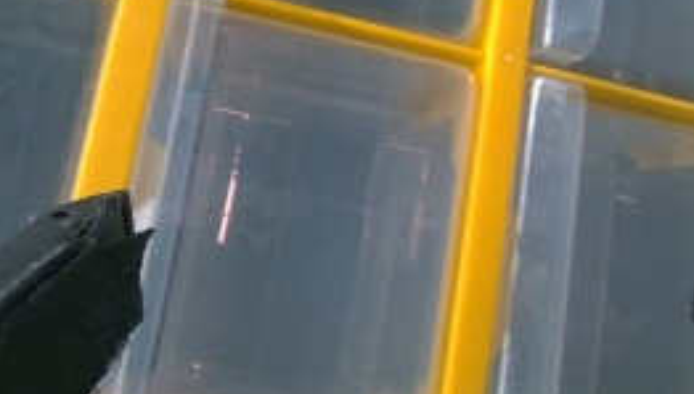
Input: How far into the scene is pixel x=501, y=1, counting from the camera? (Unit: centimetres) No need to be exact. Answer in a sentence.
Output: I'd estimate 16 centimeters.
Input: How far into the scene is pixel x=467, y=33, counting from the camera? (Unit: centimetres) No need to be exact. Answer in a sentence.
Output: I'd estimate 16 centimeters.
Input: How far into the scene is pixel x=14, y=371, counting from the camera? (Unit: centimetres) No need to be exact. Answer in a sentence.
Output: I'd estimate 6 centimeters.
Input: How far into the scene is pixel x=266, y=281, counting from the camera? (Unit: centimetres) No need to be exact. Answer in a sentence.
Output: I'd estimate 15 centimeters.
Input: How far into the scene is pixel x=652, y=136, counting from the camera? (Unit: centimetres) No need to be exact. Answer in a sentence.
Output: I'd estimate 17 centimeters.
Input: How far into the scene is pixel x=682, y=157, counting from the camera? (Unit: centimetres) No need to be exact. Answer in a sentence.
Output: I'd estimate 17 centimeters.
